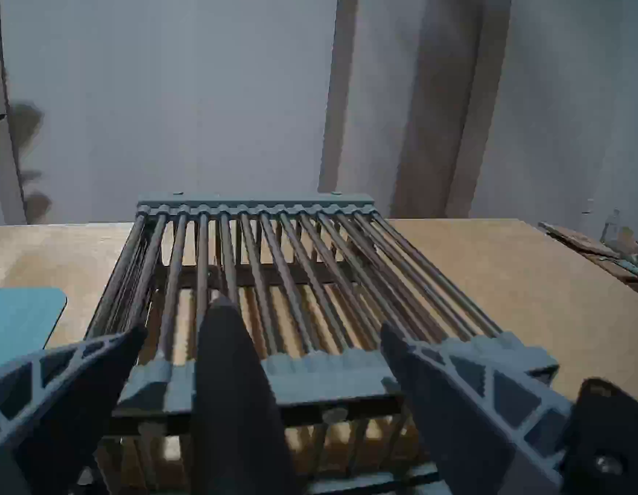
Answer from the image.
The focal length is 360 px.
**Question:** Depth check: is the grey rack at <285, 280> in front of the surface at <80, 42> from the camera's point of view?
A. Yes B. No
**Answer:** A

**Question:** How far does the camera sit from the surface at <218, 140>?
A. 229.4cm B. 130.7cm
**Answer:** B

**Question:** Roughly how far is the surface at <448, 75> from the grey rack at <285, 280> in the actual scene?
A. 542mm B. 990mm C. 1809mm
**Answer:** C

